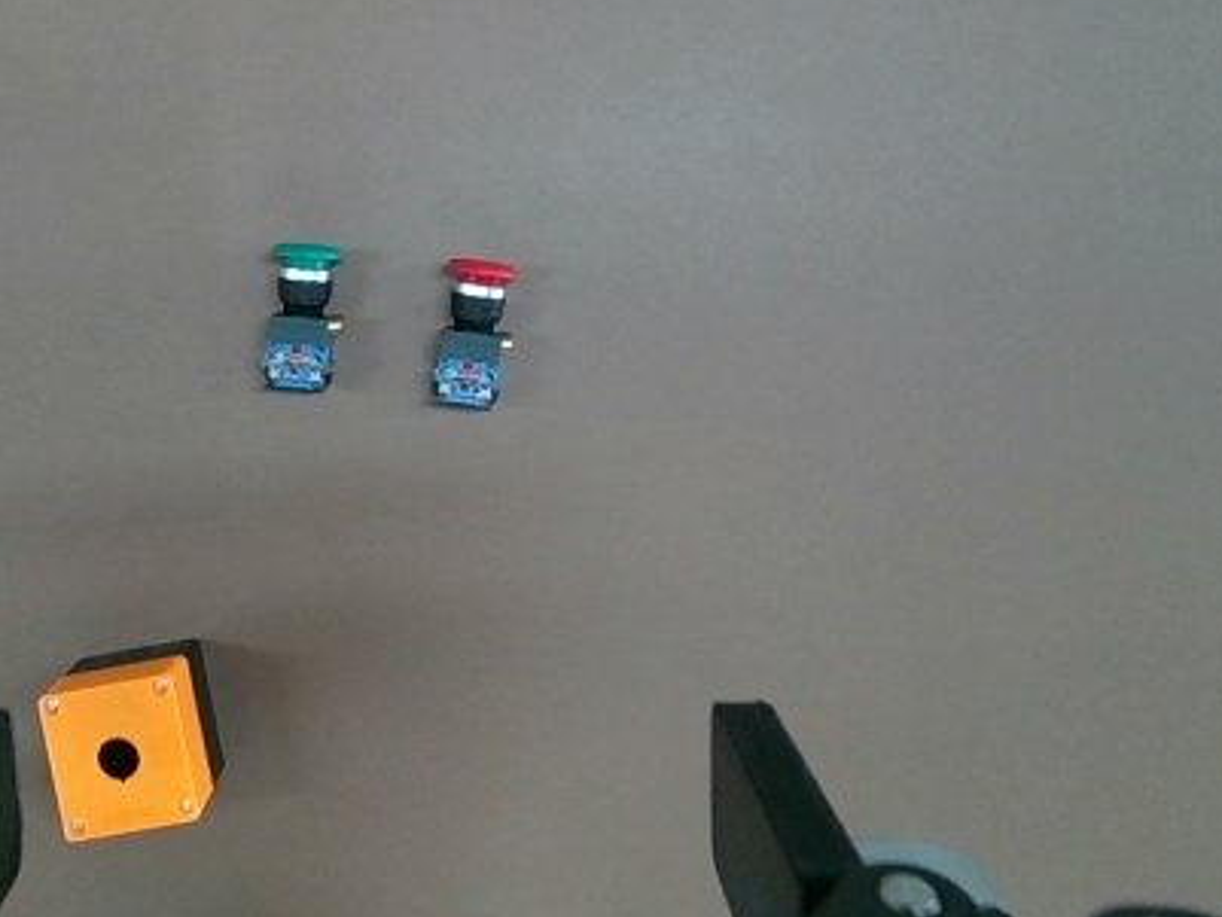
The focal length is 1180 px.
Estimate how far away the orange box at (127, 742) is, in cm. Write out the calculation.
Actual size ≈ 8.6 cm
Edge pixels: (51, 758), (215, 725)
Size in the image = √((215 − 51)² + (758 − 725)²) = 167 px
Distance = focal length × actual size / size in the image = 1180 × 8.6 / 167 = 60.8 cm
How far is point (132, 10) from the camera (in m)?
0.657
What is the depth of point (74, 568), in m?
0.668
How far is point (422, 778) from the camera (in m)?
0.663
